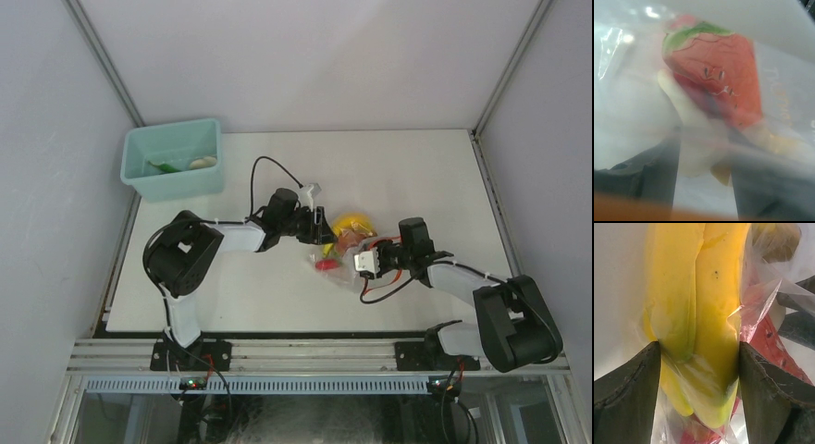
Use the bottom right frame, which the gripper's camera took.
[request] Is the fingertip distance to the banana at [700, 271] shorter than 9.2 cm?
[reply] yes
